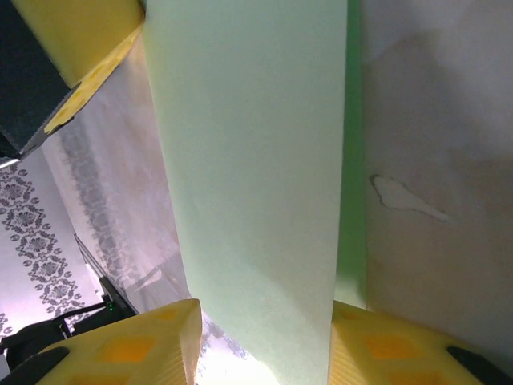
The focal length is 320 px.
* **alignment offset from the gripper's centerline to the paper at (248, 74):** left by 0.3 centimeters and up by 6.5 centimeters
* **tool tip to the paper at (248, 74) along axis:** 2.5 centimeters
